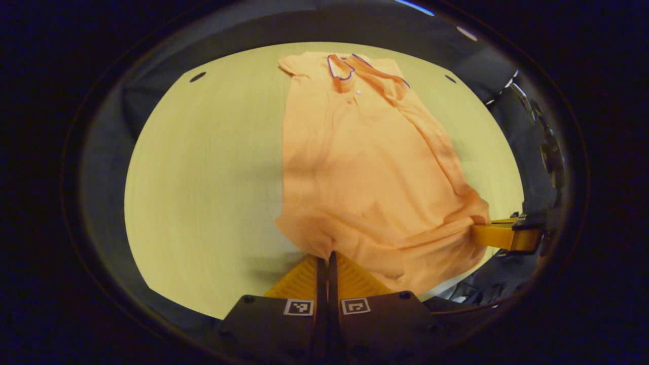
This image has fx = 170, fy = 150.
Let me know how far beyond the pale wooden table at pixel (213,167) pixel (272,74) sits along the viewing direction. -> 7.3 centimetres.
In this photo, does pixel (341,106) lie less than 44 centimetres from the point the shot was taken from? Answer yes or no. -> Yes.
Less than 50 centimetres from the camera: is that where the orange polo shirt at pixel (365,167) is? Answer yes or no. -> Yes.
